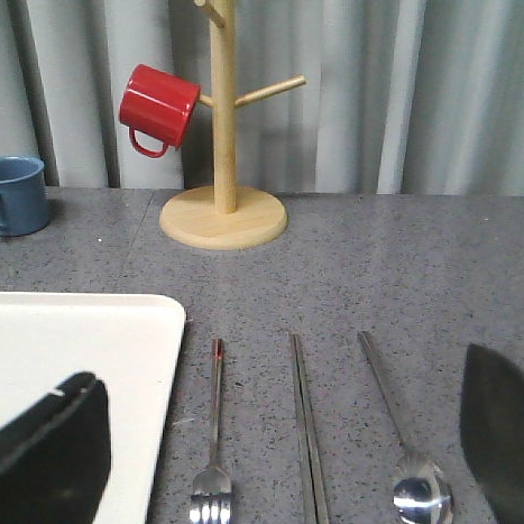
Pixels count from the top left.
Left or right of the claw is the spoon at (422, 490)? right
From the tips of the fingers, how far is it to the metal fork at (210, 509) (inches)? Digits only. 9.7
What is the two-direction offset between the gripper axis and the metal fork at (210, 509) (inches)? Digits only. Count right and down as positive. [-1.7, 7.3]
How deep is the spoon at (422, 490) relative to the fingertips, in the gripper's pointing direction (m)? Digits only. 0.177
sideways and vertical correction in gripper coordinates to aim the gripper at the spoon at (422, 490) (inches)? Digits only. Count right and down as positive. [3.4, 7.4]
